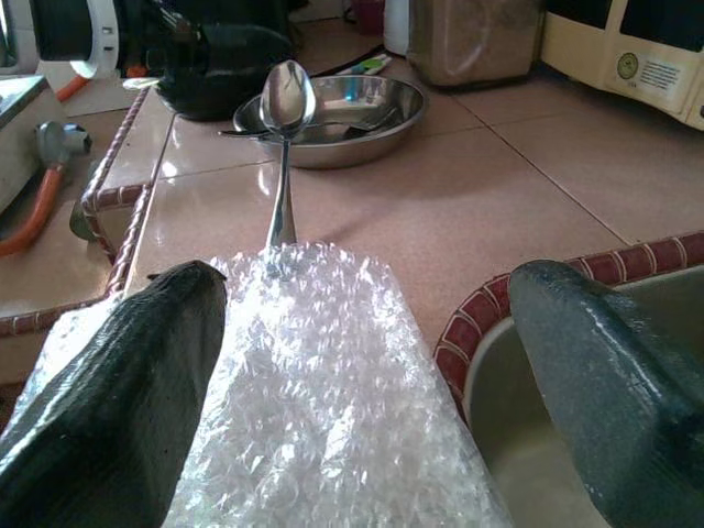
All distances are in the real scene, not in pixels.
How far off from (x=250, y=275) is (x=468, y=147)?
0.763 feet

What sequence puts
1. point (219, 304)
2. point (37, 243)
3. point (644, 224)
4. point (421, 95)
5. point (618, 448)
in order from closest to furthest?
1. point (618, 448)
2. point (219, 304)
3. point (644, 224)
4. point (421, 95)
5. point (37, 243)

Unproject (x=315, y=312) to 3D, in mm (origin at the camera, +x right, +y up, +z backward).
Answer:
(-14, -23, -177)

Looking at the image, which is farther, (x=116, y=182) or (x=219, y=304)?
(x=116, y=182)

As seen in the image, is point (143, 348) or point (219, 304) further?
point (219, 304)

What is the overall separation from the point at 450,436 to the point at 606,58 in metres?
0.356

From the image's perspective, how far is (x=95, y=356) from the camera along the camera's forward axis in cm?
6.2

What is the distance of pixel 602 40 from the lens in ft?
1.163

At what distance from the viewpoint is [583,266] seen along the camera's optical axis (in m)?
0.240

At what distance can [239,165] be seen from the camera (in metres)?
0.374

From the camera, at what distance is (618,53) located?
1.118ft

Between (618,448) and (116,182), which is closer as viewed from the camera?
(618,448)

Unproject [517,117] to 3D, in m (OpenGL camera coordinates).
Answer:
(0.152, 0.125, -0.391)

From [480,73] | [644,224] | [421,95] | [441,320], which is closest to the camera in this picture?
[441,320]

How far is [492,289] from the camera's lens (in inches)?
9.21

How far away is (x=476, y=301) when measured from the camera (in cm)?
22.9

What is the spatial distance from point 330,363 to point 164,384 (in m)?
0.096

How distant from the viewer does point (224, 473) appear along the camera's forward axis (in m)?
0.131

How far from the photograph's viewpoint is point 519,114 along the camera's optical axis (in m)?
0.393

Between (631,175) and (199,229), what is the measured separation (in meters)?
0.304

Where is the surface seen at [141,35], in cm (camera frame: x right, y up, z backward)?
(-15.3, 16.2, -31.9)

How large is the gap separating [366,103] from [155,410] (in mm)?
391

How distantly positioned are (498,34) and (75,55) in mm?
356
